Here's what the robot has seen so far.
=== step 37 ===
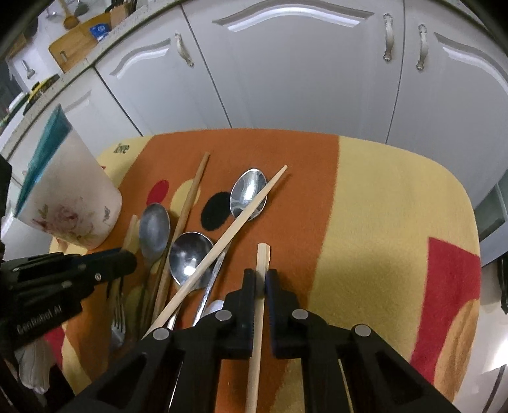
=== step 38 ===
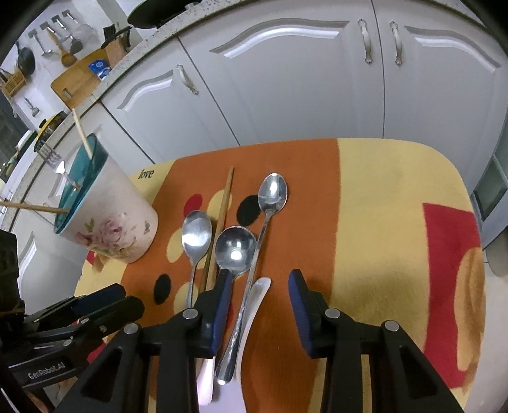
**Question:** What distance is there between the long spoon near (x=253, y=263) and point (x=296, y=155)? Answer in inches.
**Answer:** 5.3 inches.

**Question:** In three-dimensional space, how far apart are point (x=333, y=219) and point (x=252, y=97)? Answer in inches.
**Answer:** 17.3 inches.

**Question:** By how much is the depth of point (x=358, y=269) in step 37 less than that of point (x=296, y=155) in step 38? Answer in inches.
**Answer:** 4.4 inches.

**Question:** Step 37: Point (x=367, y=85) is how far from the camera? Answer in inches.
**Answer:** 12.6 inches.

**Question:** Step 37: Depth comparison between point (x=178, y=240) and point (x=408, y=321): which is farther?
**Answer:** Point (x=178, y=240).

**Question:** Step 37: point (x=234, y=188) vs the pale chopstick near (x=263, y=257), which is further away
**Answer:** Point (x=234, y=188).

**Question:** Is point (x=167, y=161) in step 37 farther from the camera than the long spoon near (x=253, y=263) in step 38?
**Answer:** Yes.

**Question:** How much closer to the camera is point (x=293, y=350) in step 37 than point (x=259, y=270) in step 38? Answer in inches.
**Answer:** 4.0 inches.

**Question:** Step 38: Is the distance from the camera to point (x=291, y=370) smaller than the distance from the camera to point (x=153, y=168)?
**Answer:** Yes.

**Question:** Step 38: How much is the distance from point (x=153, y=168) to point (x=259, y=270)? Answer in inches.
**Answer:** 12.2 inches.

